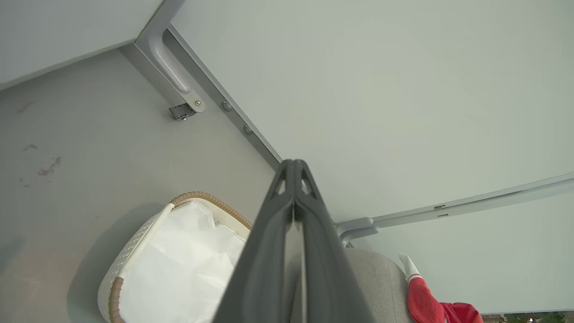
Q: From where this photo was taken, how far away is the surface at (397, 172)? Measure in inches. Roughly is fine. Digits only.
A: 28
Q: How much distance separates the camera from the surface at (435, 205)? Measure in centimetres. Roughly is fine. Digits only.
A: 77
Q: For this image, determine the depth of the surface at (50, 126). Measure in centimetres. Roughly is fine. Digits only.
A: 36
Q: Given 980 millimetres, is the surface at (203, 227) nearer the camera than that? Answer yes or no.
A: yes
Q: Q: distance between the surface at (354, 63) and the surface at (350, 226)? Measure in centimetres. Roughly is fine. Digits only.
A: 66
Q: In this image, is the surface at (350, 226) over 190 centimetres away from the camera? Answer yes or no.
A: no
